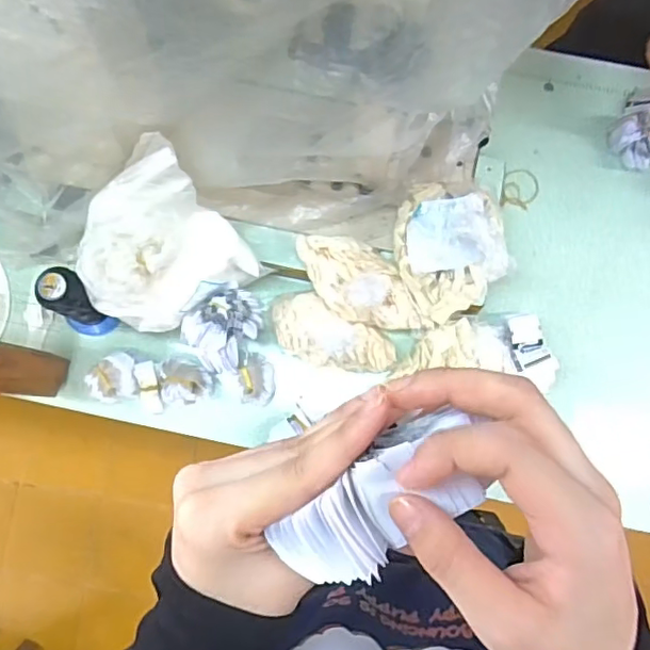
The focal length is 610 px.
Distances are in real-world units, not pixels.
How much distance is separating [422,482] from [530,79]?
25.97 inches

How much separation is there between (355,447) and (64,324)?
0.579m

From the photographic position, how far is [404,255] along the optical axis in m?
0.631

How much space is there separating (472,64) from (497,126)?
26.8 centimetres

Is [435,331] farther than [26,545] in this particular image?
No

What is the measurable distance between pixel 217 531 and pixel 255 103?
417mm

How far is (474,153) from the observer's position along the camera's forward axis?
2.314ft

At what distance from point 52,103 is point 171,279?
7.28 inches

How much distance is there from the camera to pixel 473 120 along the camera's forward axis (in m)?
0.666

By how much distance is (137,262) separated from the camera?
0.573 m

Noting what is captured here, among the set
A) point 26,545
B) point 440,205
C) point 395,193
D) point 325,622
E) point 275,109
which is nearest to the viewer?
point 325,622

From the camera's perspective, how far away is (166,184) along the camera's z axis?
1.962 ft

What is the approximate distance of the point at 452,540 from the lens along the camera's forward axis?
208 mm

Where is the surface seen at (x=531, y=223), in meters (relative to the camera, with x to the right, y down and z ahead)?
(0.239, -0.118, 0.705)

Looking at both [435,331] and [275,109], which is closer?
[275,109]

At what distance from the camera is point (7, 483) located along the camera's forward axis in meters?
1.389

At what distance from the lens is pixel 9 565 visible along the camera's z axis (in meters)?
1.356

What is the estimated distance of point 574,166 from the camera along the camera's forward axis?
718 mm

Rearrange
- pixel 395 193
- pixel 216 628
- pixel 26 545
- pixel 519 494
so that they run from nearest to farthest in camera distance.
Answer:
pixel 519 494, pixel 216 628, pixel 395 193, pixel 26 545

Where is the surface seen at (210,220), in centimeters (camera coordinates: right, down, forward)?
(-11.3, -10.3, 60.3)

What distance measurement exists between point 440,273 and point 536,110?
257 millimetres

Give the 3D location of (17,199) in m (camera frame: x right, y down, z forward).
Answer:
(-0.316, -0.129, 0.633)
